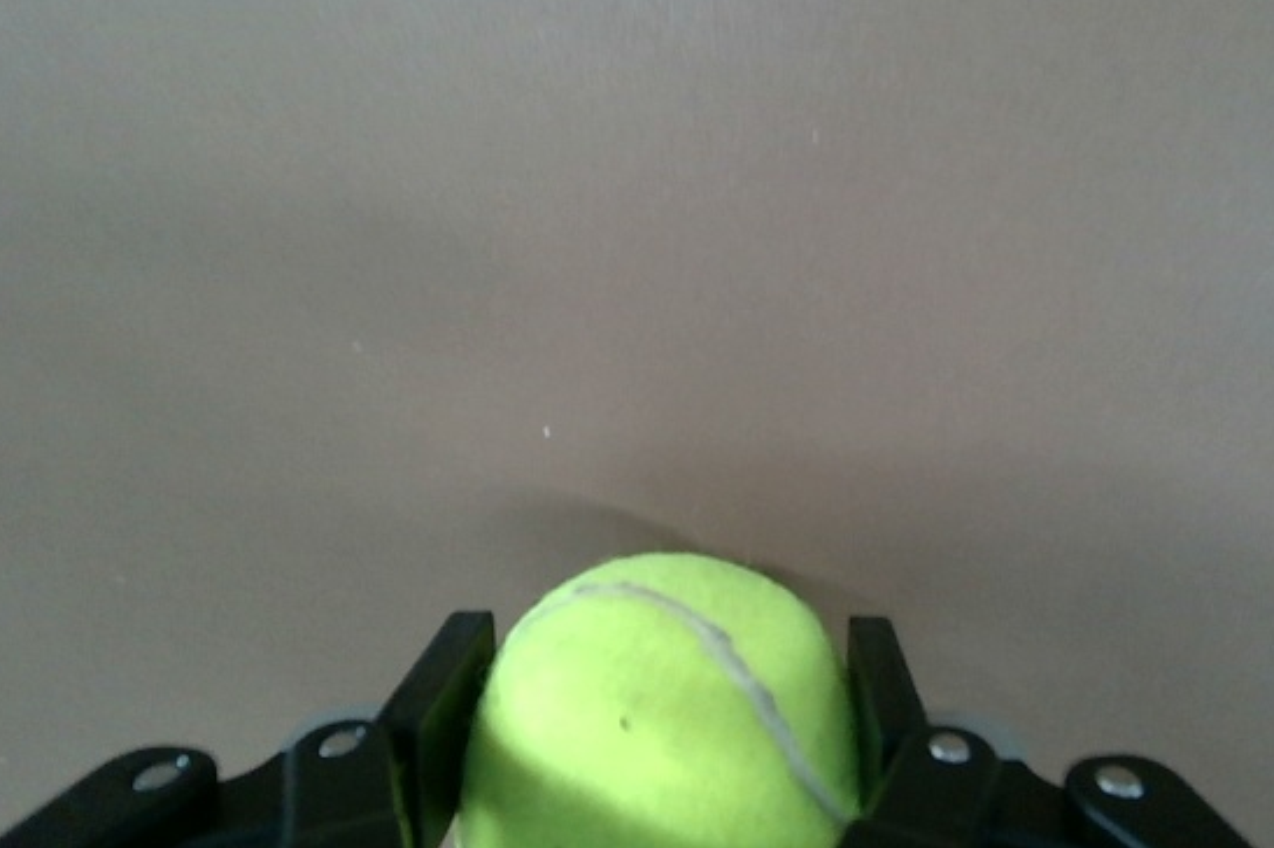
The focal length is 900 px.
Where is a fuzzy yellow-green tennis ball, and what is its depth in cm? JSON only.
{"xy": [664, 730], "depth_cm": 11.9}
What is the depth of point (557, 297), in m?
0.165
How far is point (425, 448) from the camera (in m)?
0.169
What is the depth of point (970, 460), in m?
0.163
